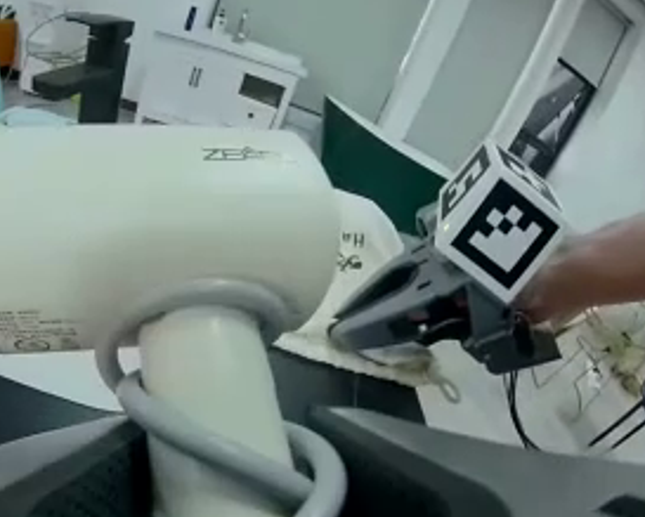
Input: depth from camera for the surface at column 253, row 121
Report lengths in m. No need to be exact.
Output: Roughly 2.2m.
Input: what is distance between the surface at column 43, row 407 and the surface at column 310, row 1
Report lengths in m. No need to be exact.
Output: Roughly 2.9m.
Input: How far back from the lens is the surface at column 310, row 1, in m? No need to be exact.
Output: Roughly 2.3m.
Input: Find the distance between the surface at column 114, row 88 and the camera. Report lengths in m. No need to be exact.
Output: Roughly 0.4m.
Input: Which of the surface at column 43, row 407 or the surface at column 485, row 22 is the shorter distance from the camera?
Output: The surface at column 43, row 407.
